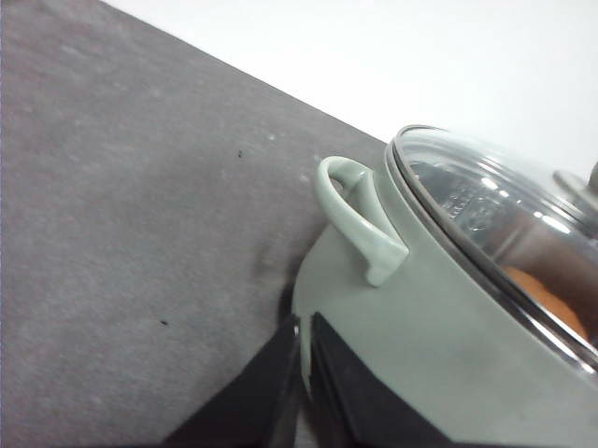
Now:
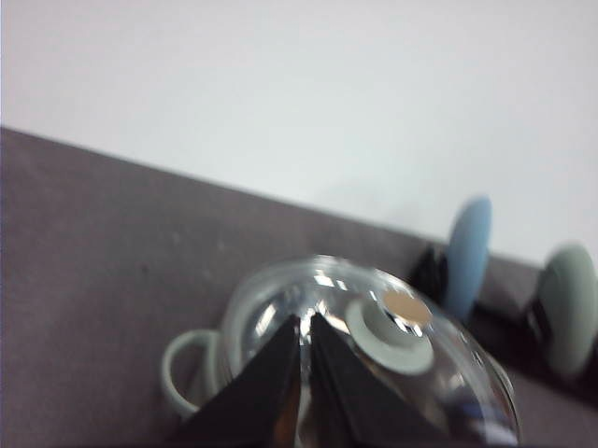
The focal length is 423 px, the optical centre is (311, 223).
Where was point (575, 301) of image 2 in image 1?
out of view
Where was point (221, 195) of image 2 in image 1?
[315, 116]
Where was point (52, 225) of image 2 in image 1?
[147, 90]
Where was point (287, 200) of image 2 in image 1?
[381, 138]
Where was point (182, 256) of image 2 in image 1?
[278, 154]
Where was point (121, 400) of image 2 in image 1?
[217, 265]
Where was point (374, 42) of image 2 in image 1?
out of view
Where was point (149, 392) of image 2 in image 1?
[246, 265]
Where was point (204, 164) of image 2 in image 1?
[301, 80]
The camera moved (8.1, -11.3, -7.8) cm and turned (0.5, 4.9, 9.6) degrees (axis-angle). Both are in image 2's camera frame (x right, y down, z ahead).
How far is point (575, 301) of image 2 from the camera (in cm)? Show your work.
In image 1: out of view, so can't triangulate
Depth ≈ 56.9 cm
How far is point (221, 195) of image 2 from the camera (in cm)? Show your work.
In image 1: (315, 116)
Lens distortion: small
Without the rotation = (315, 116) rotated by (-0.5, -4.9, -9.6) degrees = (261, 123)
Disparity in y = 123 − 195 = -72 px
Pixels from centre = 123 − 223 = -100 px
Depth = (focal length × move down − pixels from centre × move ahead) / disparity = (423 × (-11.3) − (-100) × (-7.8)) / (-72) = (-4779.9 − 780) / (-72) = -5559.9 / (-72) = 77.2 cm
